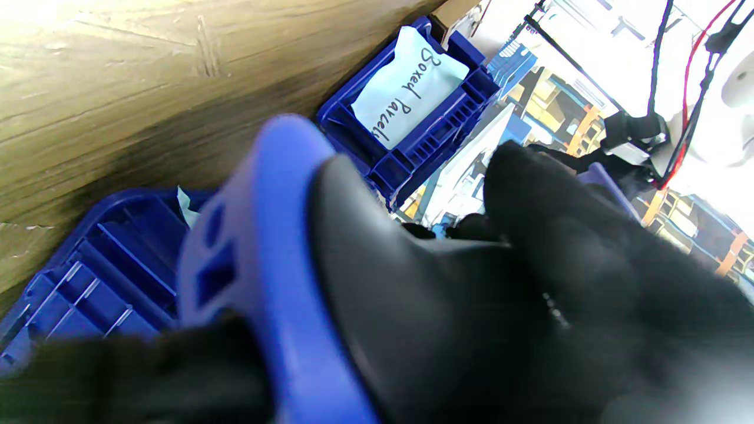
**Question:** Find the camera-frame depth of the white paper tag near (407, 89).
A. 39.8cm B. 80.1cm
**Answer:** A

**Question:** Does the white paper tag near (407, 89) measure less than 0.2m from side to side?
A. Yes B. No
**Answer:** A

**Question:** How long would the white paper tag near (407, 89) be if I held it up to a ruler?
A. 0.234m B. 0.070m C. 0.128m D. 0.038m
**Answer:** C

